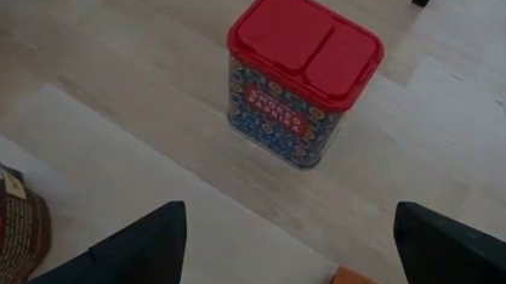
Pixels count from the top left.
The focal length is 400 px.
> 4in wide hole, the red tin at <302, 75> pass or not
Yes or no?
yes
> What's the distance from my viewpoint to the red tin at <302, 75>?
17.9cm
